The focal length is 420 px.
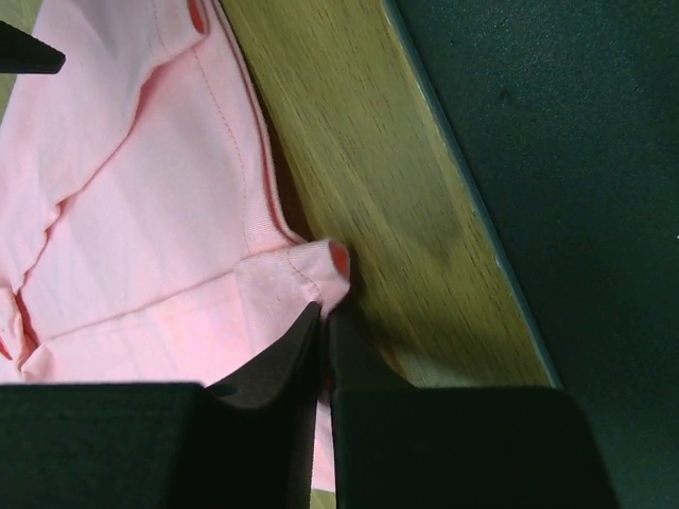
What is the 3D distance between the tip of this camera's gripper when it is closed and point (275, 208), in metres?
0.040

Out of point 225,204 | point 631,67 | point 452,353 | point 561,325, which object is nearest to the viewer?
point 631,67

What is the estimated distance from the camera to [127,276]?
240 mm

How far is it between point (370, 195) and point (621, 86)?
0.069 m

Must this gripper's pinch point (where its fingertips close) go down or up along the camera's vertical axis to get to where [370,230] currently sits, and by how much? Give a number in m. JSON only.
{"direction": "up", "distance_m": 0.026}

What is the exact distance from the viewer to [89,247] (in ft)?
0.850

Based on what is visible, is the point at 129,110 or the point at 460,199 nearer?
the point at 460,199

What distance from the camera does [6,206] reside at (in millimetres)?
314

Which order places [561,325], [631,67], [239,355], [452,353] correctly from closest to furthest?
[631,67] < [561,325] < [452,353] < [239,355]

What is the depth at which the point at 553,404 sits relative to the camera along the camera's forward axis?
3.3 cm

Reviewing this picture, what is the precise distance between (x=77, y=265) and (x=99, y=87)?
0.129m

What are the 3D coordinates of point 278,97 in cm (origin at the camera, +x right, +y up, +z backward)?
(-2.2, 5.6, -14.3)

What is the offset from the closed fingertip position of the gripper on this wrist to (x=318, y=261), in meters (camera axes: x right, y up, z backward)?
(-0.002, 0.016, 0.012)

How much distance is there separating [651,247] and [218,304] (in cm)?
16.5

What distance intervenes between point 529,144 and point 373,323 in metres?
0.076

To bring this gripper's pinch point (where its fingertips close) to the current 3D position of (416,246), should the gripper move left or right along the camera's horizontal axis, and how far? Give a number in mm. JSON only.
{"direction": "right", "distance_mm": 29}

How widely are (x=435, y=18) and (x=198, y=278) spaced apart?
0.147 meters

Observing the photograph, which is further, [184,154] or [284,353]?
[184,154]

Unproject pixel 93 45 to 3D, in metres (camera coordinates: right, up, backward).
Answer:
(-0.118, 0.102, -0.195)

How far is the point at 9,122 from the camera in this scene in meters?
0.277

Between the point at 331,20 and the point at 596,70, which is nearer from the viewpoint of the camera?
the point at 596,70

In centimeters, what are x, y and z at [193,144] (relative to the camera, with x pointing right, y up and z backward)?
(-6.3, 4.9, -17.4)

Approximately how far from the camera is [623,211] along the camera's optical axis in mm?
94

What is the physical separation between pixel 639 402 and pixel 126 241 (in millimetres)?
237

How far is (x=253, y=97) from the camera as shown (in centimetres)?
14.7

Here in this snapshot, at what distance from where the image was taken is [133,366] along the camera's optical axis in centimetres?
26.8

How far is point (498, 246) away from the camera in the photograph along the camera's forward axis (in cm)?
11.3
